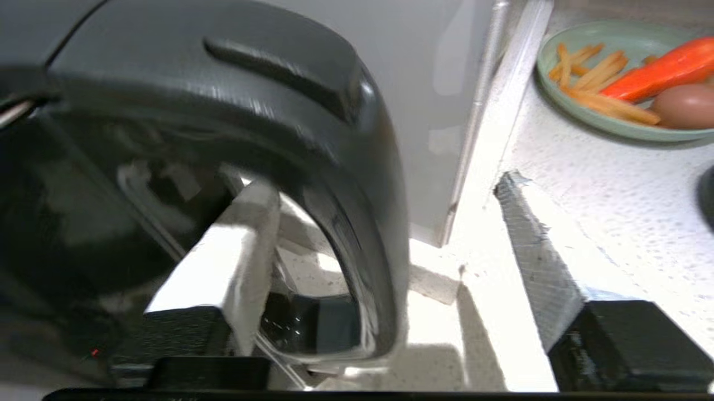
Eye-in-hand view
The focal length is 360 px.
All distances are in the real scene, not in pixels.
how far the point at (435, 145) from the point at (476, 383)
Roughly 6.0 inches.
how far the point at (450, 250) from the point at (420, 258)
Roughly 0.8 inches.
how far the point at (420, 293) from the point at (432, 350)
Roughly 1.5 inches.
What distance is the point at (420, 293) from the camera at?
Roughly 10.1 inches.
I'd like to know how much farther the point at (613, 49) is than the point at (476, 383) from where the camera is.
Roughly 7.2 inches.
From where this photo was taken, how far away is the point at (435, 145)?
Roughly 6.6 inches.
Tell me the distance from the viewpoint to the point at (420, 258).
Roughly 9.0 inches.
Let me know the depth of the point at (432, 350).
Roughly 9.2 inches.
